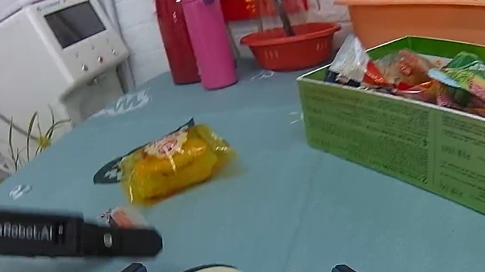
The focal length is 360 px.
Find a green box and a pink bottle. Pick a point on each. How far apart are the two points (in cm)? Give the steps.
Green box: pixel (453, 167), depth ≈ 20.9 cm
Pink bottle: pixel (208, 30), depth ≈ 53.4 cm
Difference in the image plane ≈ 30.7 cm
Depth difference = 53.4 - 20.9 = 32.5 cm
Distance = sqrt(difference in the image plane^2 + depth difference^2) = sqrt(30.7^2 + 32.5^2) = 44.7 cm
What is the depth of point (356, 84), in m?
0.310
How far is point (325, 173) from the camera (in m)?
0.293
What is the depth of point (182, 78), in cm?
67.0
